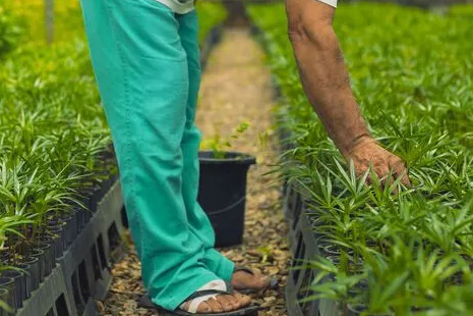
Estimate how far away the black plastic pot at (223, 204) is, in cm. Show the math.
Endpoints: (227, 151), (225, 247)
Real size ≈ 33.7 cm
Size in pixels = √((227 - 225)² + (247 - 151)²) = 96 px
Focal length ≈ 1010 px
Distance = focal length · real size / size in pixels = 1010 · 33.7 / 96 = 354.6 cm
